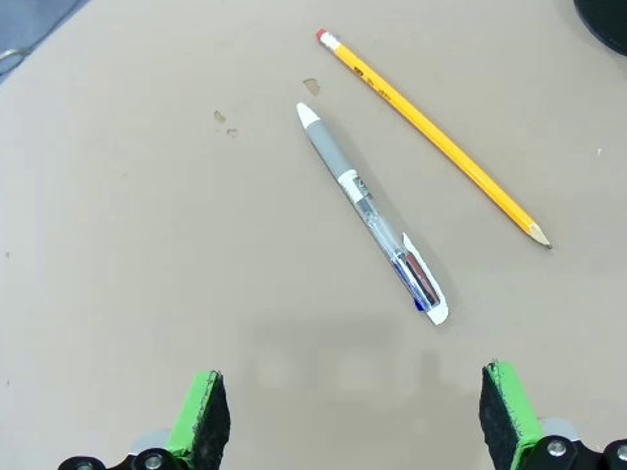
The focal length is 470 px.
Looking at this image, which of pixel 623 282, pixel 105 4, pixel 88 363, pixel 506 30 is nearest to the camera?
pixel 623 282

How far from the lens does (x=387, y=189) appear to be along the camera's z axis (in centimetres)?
25.0

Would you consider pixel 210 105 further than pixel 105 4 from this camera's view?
No

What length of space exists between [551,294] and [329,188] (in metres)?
0.132

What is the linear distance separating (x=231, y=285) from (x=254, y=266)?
0.054ft

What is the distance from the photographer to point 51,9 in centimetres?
146.4

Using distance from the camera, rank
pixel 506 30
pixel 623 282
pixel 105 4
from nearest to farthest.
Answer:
pixel 623 282, pixel 506 30, pixel 105 4

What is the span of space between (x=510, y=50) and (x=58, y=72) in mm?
318

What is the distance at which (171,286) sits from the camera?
267 mm

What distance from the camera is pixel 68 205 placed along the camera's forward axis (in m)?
0.291

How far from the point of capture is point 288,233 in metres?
0.257

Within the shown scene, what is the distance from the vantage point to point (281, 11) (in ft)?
0.921

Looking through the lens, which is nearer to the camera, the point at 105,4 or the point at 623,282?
the point at 623,282

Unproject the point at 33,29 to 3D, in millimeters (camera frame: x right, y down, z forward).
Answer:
(-1072, -784, 1462)

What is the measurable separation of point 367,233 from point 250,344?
0.287 ft

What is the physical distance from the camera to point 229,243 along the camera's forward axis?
26.3cm

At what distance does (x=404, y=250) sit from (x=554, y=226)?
0.083m

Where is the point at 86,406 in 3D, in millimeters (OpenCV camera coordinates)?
(-147, 109, 267)

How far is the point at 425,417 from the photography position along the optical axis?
22.7 cm

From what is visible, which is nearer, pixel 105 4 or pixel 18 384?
pixel 18 384

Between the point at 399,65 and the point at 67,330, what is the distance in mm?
265

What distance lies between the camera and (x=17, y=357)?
0.933 ft

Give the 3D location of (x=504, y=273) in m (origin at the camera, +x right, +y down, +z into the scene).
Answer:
(0.099, 0.020, 0.231)
